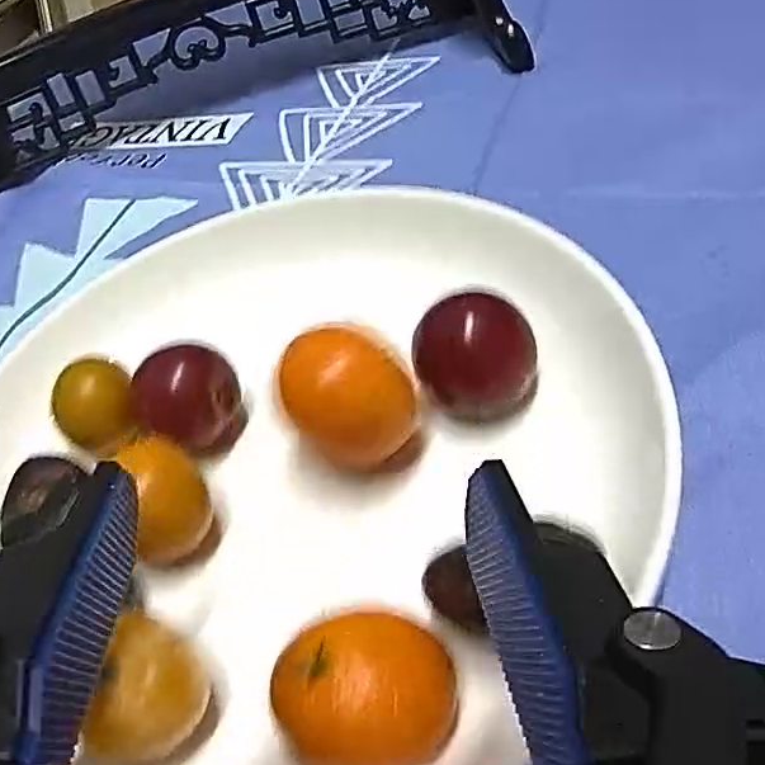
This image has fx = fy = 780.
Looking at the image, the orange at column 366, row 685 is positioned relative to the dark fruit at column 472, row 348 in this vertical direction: down.
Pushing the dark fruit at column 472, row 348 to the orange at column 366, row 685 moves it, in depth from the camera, closer
